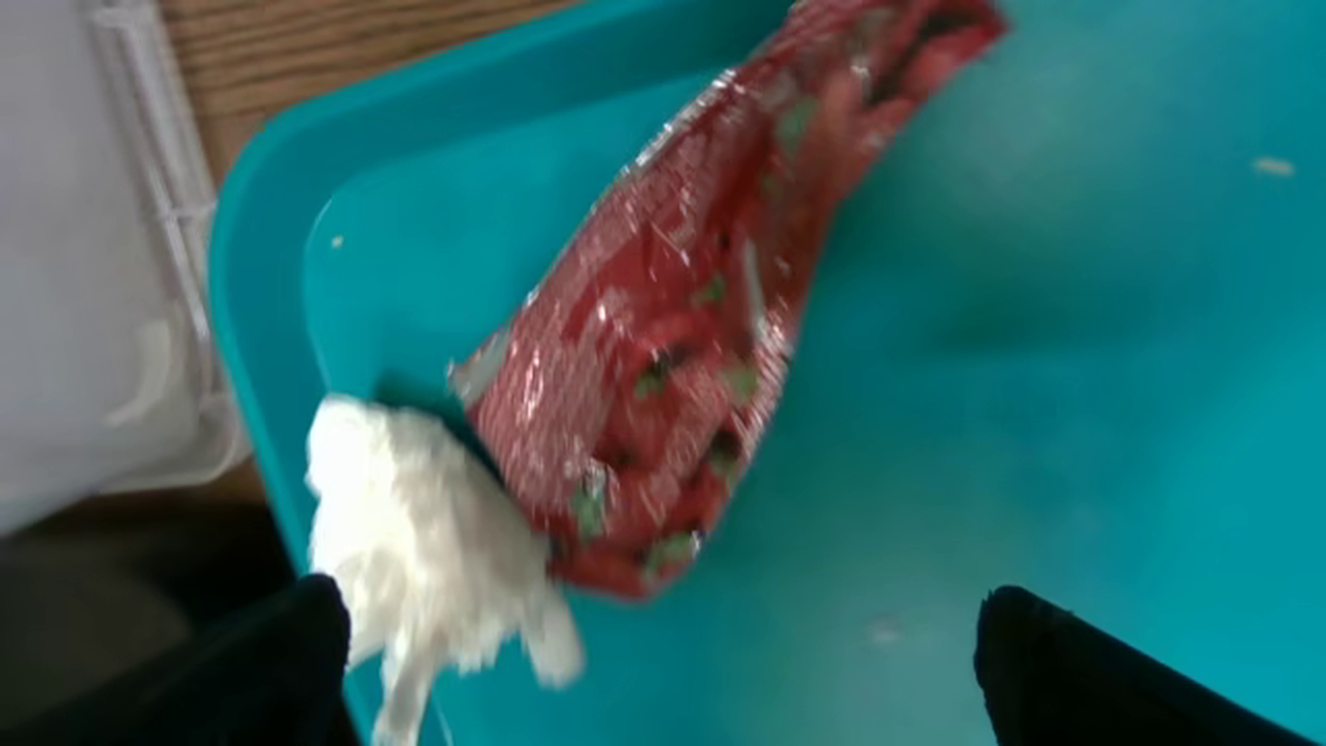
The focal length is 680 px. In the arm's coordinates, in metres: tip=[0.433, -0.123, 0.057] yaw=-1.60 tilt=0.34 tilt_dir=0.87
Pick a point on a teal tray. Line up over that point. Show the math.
Teal tray: at (1047, 434)
Spot straight below the gripper: (720, 485)
Gap right in the picture ≈ 0.063 m
Gap up in the picture ≈ 0.014 m
Picture right, in the arm's axes = (cos(yaw), sin(yaw)) = (cos(-1.60), sin(-1.60)) = (-0.029, -1.000)
Picture up, in the arm's axes = (-sin(yaw), cos(yaw)) = (1.000, -0.029)
Move = gap right · picture right + gap up · picture up = 0.063 · (-0.029, -1.000) + 0.014 · (1.000, -0.029) = (0.012, -0.063) m
New position = tip + move = (0.433, -0.123) + (0.012, -0.063) = (0.445, -0.186) m
Distance to move = √(0.012² + (-0.063)²) = 0.064 m
Lined up already (within 0.02 m)? 0.064 ≥ 0.02, so no
